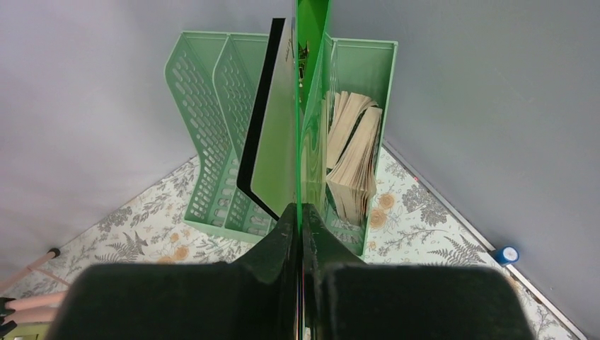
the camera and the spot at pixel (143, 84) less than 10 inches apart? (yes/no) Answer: No.
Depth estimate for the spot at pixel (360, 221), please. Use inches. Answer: 21.4
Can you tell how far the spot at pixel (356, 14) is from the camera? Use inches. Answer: 19.3
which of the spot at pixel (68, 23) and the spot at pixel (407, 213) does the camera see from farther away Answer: spot at pixel (407, 213)
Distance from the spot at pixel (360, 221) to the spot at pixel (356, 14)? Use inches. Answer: 13.6
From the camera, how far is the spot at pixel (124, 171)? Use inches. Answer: 24.1
